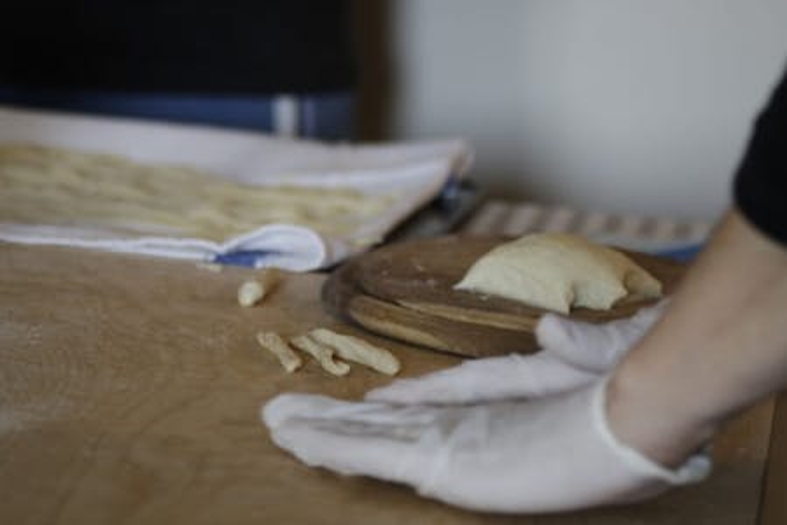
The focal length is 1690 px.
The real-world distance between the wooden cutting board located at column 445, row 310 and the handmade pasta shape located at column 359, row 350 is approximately six centimetres.
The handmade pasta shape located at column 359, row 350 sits ninety-eight centimetres from the camera.
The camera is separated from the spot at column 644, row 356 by seventy-nine centimetres.
